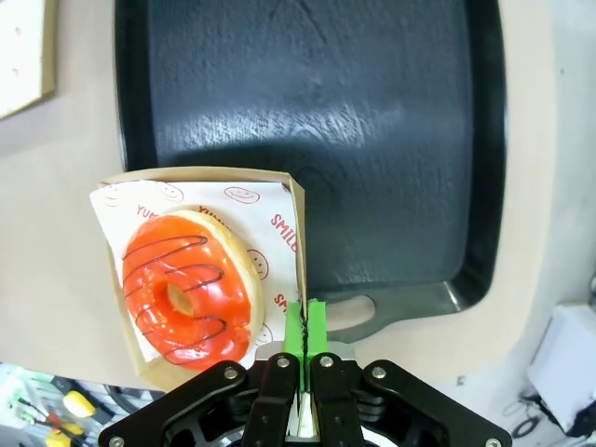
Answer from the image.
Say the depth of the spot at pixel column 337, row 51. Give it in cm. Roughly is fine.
Looks like 22 centimetres.
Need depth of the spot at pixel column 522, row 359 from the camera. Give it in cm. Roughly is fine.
The depth is 143 centimetres.
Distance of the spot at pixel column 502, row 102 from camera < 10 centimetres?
Nope
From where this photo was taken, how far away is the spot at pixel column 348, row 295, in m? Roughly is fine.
That's 0.28 metres.
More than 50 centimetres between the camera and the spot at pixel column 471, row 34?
Nope
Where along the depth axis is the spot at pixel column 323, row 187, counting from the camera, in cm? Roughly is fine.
The camera is 25 centimetres from the spot at pixel column 323, row 187.
